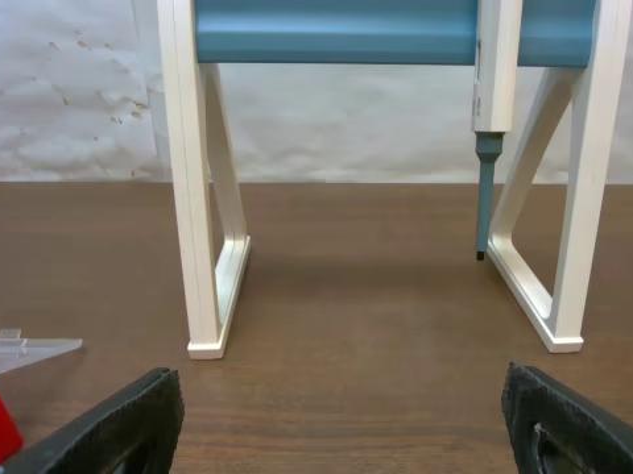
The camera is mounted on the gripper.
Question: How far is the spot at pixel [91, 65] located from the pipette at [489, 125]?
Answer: 53.1 centimetres

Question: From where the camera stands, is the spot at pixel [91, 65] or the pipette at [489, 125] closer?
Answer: The pipette at [489, 125]

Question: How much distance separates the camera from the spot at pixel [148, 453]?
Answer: 8.5 centimetres

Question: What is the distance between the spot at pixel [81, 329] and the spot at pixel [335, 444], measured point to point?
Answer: 24.0 centimetres

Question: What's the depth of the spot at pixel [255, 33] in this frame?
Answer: 27.7 centimetres

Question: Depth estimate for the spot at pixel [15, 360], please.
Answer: 34.4 centimetres

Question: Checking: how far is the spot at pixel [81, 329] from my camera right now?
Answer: 37.7 centimetres

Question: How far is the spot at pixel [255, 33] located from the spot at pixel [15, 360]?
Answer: 30.3 centimetres

